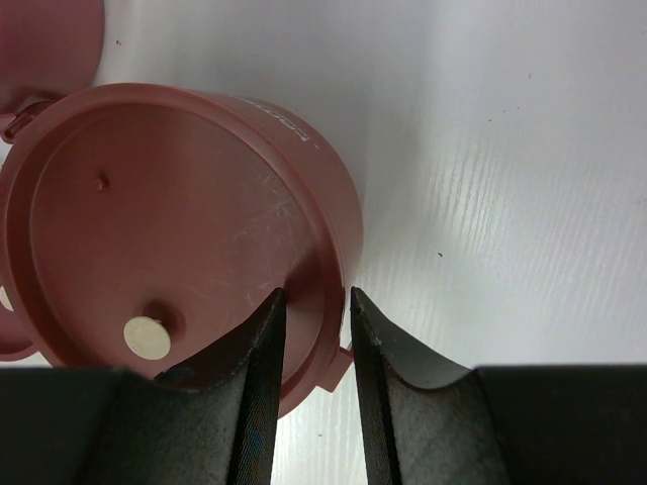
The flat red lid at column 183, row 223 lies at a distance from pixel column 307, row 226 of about 4.9 centimeters.
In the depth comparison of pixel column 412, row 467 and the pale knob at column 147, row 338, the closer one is pixel column 412, row 467.
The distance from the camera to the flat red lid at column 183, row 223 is 15.0 centimeters.
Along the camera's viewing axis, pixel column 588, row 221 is 20.4 centimeters out.
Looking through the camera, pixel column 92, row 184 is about 15.1 centimeters away.
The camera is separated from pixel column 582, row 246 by 20.8 centimeters.
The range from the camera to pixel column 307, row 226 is 13.7 centimeters.
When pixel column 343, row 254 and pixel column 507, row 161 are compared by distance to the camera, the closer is pixel column 343, row 254.
